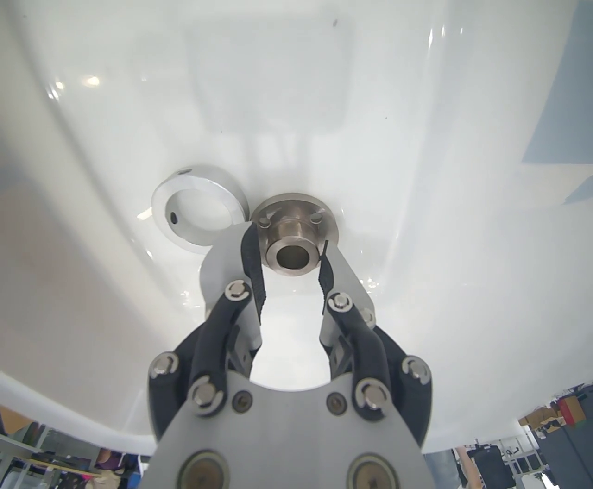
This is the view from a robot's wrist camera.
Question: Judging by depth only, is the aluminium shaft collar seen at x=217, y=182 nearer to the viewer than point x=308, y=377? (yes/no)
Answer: Yes

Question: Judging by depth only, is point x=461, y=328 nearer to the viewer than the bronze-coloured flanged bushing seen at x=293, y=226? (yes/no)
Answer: No

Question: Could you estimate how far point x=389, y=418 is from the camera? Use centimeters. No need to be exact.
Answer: 6 centimeters

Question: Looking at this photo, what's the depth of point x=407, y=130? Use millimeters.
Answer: 105 millimeters

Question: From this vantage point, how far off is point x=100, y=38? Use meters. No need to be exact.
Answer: 0.08 meters

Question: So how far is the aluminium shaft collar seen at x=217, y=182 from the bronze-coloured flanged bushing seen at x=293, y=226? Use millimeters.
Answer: 44 millimeters

